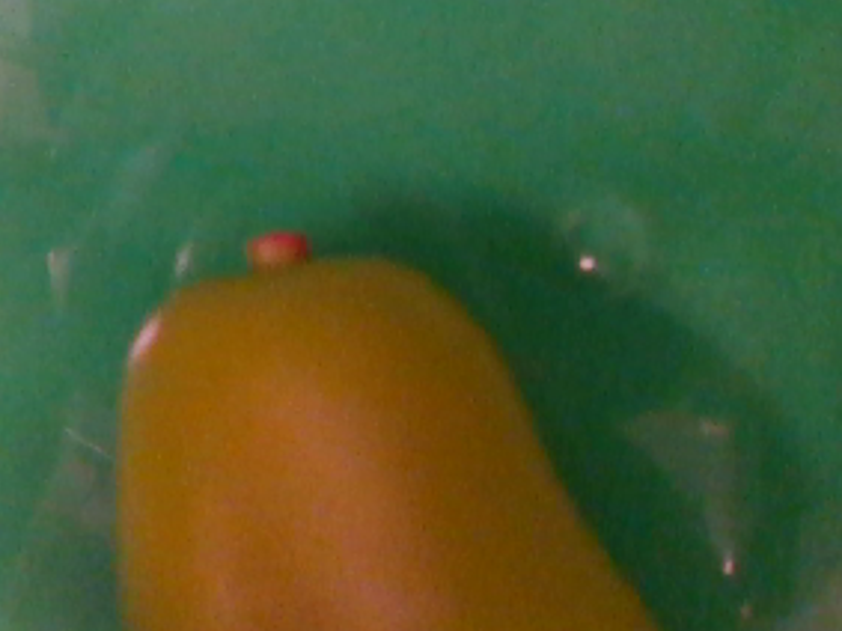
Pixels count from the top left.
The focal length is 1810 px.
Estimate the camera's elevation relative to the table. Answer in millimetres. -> 157
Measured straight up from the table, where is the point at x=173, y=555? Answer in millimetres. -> 25
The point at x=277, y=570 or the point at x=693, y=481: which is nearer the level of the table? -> point at x=693, y=481
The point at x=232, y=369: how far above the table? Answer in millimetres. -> 20
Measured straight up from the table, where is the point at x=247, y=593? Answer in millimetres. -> 31
